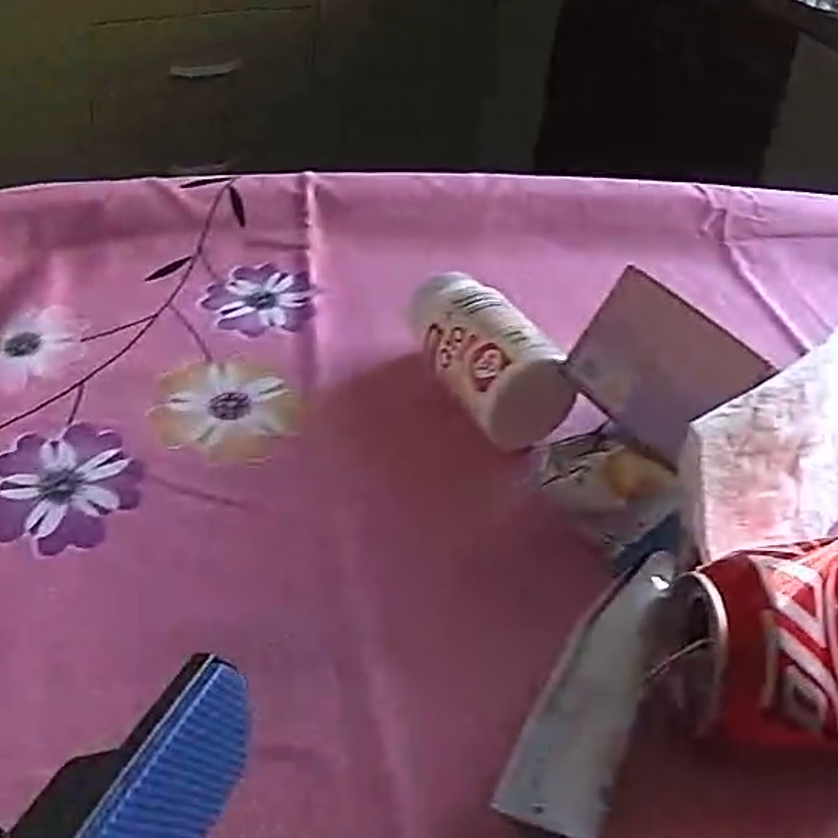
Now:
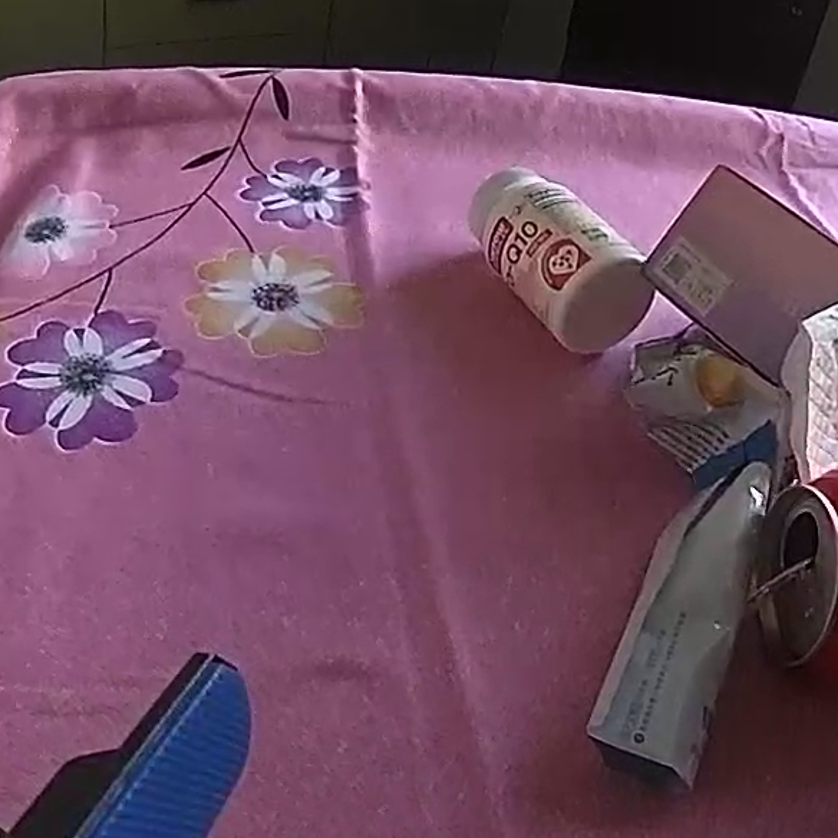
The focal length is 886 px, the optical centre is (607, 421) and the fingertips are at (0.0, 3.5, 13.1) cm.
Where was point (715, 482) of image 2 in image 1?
[623, 572]
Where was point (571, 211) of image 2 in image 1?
[498, 315]
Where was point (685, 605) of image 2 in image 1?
[587, 690]
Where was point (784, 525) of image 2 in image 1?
[683, 609]
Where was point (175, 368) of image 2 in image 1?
[139, 477]
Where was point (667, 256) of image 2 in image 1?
[582, 357]
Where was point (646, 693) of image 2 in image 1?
[546, 771]
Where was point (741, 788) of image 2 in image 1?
out of view
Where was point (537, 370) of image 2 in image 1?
[471, 466]
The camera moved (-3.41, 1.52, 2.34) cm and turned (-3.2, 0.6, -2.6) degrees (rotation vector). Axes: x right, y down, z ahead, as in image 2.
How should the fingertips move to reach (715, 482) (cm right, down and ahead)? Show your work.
Same point in image 1: (623, 572)
Lens distortion: small
With the camera's turn undone = (623, 572) rotated by (3.2, -0.6, 2.6) degrees = (608, 522)
Shift in x = 608 - 715 = -107 px
Pixels from centre = 608 - 607 = 1 px
Depth = (focal length * move right - pixels from centre * move ahead) / shift = (886 * (-3.41) - 1 * 2.34) / (-107) = (-3021.26 - 2.34) / (-107) = -3023.6 / (-107) = 28.3 cm
Right of the camera = (x - centre x) * depth / focal length = (715 - 607) * 28.3 / 886 = 3.4 cm
Down from the camera = (y - centre y) * depth / focal length = (482 - 421) * 28.3 / 886 = 1.9 cm
From the fingertips = (right, down, depth) - fingertips = (3.4, 1.9, 28.3) - (0.0, 3.5, 13.1) = (3.4, -1.6, 15.2) cm
Between the fingers? no
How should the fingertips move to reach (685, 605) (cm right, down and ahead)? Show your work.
Same point in image 1: (587, 690)
Lens distortion: small
With the camera's turn undone = (587, 690) rotated by (3.2, -0.6, 2.6) degrees = (567, 636)
Shift in x = 567 - 685 = -118 px
Pixels from centre = 567 - 607 = -40 px
Depth = (focal length * move right - pixels from centre * move ahead) / shift = (886 * (-3.41) - (-40) * 2.34) / (-118) = (-3021.26 - (-93.6)) / (-118) = -2927.66 / (-118) = 24.8 cm
Right of the camera = (x - centre x) * depth / focal length = (685 - 607) * 24.8 / 886 = 2.2 cm
Down from the camera = (y - centre y) * depth / focal length = (605 - 421) * 24.8 / 886 = 5.2 cm
From the fingertips = (right, down, depth) - fingertips = (2.2, 5.2, 24.8) - (0.0, 3.5, 13.1) = (2.2, 1.7, 11.7) cm
Between the fingers? no
